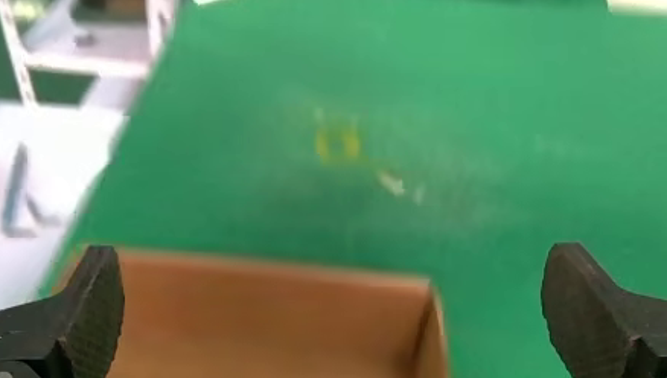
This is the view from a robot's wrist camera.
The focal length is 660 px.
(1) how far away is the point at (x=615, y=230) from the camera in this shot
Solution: 0.442 meters
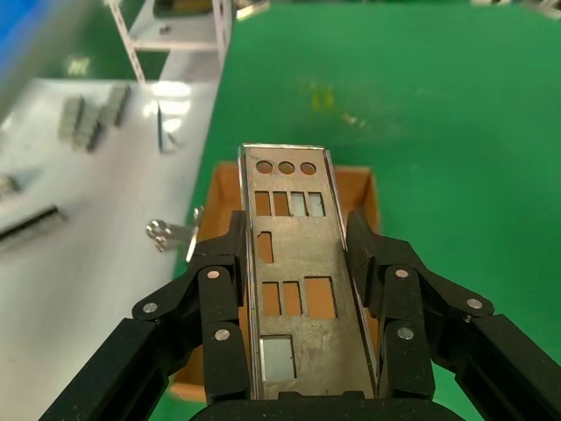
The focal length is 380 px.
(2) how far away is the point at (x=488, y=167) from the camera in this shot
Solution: 0.521 meters
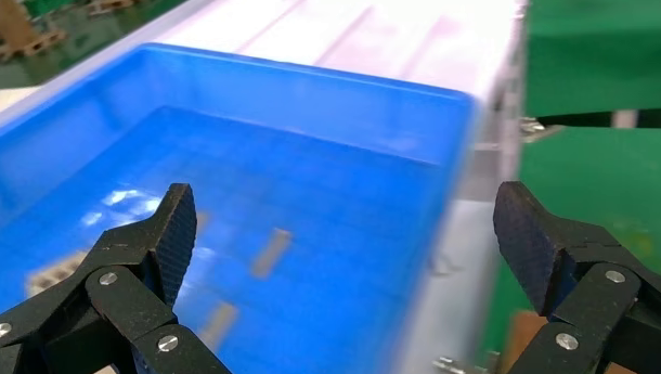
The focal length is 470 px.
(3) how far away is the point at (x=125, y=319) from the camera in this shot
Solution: 0.095 meters
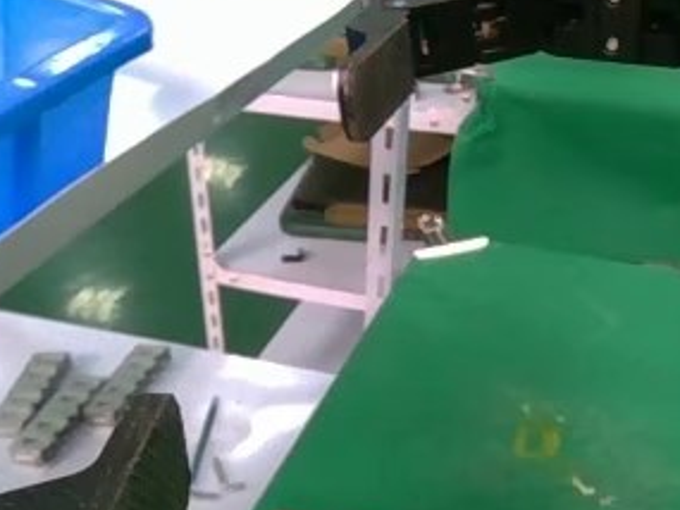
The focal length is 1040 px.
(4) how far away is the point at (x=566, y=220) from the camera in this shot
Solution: 1.314 meters
